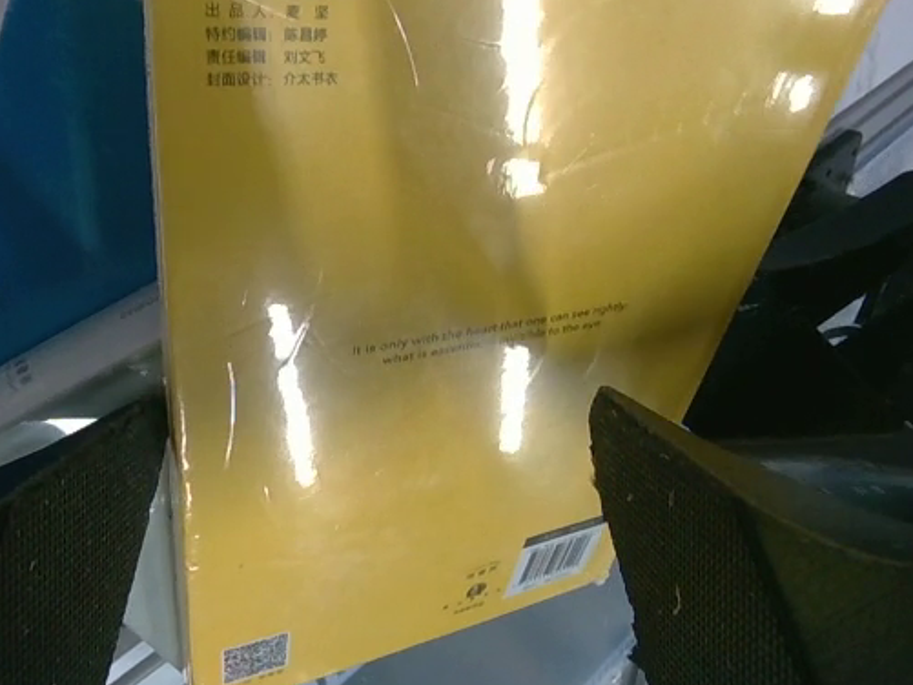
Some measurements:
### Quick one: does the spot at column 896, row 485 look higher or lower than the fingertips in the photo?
Lower.

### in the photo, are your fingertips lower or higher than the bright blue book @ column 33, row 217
Lower.

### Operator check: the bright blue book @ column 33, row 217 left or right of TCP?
Left.

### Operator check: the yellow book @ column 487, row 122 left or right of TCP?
Right.

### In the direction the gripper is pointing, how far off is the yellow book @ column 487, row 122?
About 2.4 centimeters.

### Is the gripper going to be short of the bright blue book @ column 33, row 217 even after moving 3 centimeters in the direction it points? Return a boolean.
False

